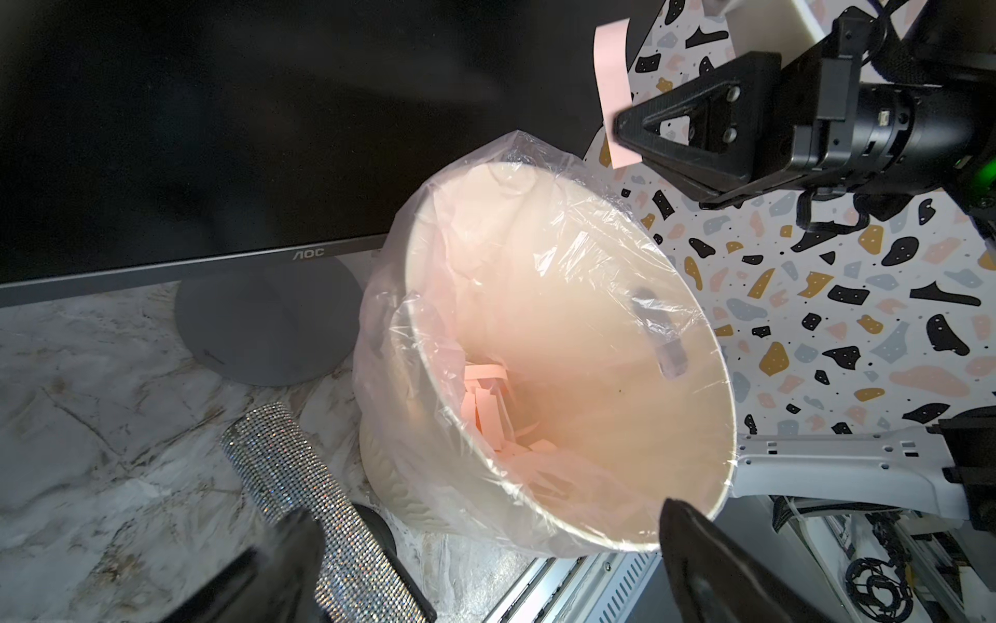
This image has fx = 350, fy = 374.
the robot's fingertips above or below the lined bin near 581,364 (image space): below
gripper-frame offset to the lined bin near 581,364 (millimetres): right by 94, down by 113, forward by 247
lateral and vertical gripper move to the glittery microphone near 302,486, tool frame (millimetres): left by 105, down by 74
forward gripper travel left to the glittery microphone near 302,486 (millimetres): 72
